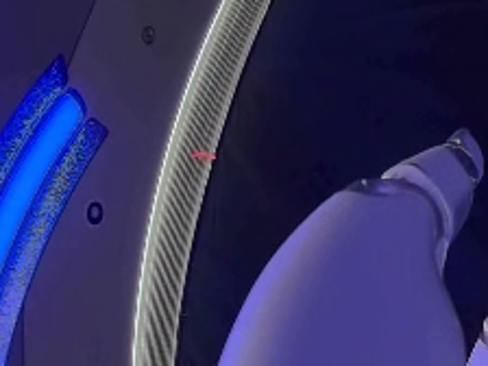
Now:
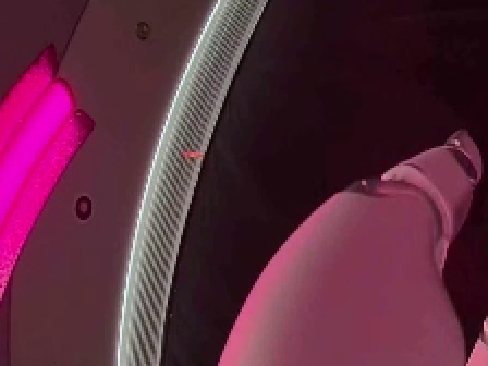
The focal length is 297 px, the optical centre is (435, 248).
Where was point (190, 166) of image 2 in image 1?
[200, 166]
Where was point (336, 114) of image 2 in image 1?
[345, 111]
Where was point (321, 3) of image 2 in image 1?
[326, 0]
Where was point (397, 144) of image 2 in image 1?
[402, 142]
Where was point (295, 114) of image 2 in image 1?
[303, 112]
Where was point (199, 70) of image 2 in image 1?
[205, 72]
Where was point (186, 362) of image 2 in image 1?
[200, 362]
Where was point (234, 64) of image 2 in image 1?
[240, 64]
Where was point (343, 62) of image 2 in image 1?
[350, 58]
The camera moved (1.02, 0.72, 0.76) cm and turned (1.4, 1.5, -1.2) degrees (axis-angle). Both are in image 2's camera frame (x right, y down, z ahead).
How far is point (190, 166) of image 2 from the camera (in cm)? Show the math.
Match in image 1: (200, 166)
Lens distortion: too large to triangulate
Depth: about 102.5 cm
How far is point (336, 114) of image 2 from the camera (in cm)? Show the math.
Match in image 1: (345, 111)
Lens distortion: too large to triangulate
Depth: about 84.0 cm
